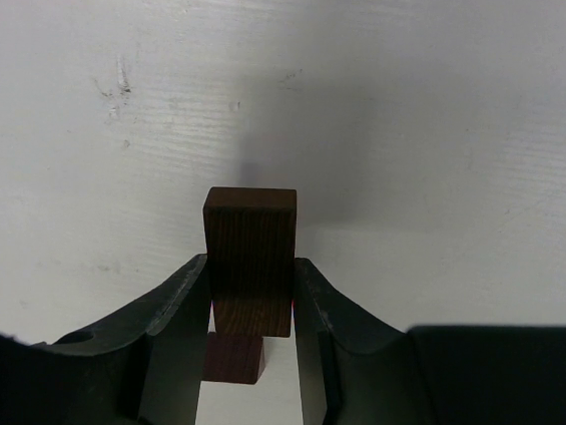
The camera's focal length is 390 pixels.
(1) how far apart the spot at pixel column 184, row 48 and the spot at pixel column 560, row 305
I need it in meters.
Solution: My estimate is 0.191 m.
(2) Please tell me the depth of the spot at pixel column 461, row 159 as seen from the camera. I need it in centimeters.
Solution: About 14.4 cm from the camera.
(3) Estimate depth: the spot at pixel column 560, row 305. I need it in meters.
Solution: Looks like 0.178 m.
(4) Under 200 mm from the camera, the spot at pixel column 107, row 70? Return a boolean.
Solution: true
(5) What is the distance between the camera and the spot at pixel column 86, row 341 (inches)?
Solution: Looks like 2.6 in.
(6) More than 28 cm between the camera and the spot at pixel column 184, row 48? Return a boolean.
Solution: false
